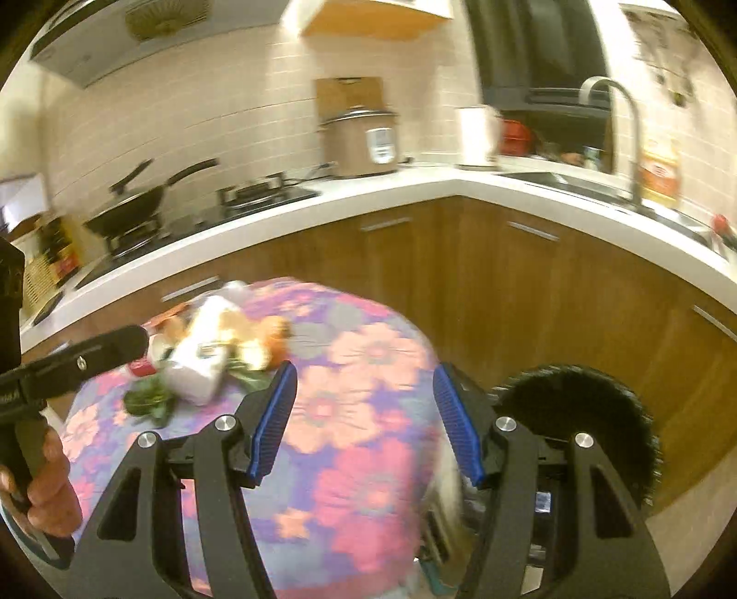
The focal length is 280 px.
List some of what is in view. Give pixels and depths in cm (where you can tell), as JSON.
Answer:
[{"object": "faucet", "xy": [635, 138]}, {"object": "cabinets", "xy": [530, 295], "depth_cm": 65.4}, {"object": "paper carton", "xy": [203, 364], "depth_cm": 26.3}, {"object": "counter", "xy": [415, 189], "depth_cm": 69.4}, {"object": "rice cooker", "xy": [364, 138], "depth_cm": 81.9}, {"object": "floral table", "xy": [369, 461], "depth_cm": 21.1}]

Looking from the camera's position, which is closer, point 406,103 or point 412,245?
point 412,245

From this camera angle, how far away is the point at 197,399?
269 mm

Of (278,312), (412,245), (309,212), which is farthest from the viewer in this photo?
(412,245)

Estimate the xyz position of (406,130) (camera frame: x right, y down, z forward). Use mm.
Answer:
(184, -811, 1184)

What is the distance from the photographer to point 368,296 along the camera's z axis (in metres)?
0.78

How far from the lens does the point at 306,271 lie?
0.66 metres

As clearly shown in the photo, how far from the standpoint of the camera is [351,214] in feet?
2.12

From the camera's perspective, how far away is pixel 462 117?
80.0 centimetres

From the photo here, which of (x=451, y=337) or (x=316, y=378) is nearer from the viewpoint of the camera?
(x=316, y=378)

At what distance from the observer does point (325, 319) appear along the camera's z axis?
0.39 meters

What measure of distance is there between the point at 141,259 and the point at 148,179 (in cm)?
57.0

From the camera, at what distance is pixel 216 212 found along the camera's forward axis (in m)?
0.72

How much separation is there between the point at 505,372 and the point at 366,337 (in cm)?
69.5

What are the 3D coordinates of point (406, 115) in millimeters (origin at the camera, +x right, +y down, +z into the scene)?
(189, -883, 1151)

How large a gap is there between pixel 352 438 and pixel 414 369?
4.14 inches

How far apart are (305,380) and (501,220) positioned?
24.42 inches

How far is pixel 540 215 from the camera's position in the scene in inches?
21.05
